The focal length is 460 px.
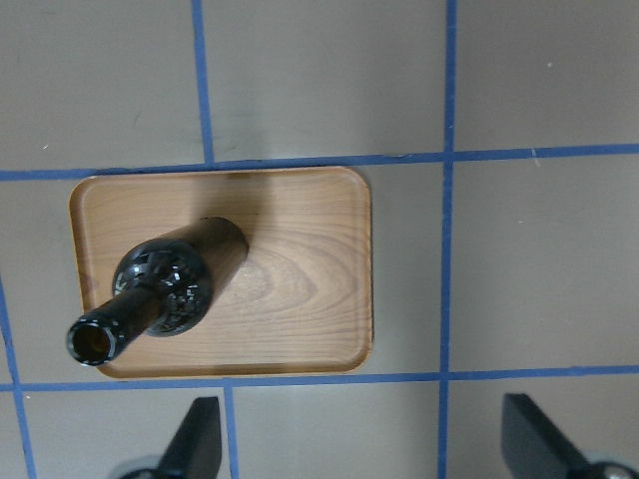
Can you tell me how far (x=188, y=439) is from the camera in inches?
4.74

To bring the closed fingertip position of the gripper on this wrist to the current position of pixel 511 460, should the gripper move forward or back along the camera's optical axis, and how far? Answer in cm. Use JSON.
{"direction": "back", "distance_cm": 2.0}

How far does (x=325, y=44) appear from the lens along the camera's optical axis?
0.448m

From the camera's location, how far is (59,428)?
21.15 inches

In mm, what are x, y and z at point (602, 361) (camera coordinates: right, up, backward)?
(307, -136, -507)

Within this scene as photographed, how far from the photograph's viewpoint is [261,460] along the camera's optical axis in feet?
1.771

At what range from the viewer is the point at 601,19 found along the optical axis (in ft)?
1.438

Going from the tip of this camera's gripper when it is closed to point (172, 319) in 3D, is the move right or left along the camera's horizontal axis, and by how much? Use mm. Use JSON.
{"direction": "left", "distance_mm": 116}

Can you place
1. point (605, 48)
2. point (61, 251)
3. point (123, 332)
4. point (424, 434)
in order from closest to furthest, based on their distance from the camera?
1. point (123, 332)
2. point (605, 48)
3. point (61, 251)
4. point (424, 434)

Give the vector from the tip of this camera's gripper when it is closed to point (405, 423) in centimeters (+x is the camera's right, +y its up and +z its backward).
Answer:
(8.2, -15.3, -36.6)

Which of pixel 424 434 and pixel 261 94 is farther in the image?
pixel 424 434

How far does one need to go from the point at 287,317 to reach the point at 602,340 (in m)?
0.345

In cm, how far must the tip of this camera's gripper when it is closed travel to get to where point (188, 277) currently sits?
20.3

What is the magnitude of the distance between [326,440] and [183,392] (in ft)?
0.569

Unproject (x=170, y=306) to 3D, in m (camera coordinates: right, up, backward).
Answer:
(-0.104, -0.046, -0.313)

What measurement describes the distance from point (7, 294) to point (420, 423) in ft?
1.582

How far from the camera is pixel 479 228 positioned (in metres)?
0.481

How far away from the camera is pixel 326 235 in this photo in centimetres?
48.2

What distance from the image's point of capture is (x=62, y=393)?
52.8 centimetres

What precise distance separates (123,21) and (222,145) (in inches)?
5.89

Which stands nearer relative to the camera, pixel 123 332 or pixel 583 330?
pixel 123 332

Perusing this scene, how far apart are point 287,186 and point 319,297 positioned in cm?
12.4

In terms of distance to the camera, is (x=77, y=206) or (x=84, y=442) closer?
(x=77, y=206)

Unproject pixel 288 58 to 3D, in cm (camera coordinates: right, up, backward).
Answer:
(-3.5, 17.6, -45.1)

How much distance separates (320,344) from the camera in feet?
1.663

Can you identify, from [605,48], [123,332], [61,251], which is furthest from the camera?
[61,251]

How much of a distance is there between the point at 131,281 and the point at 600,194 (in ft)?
1.473
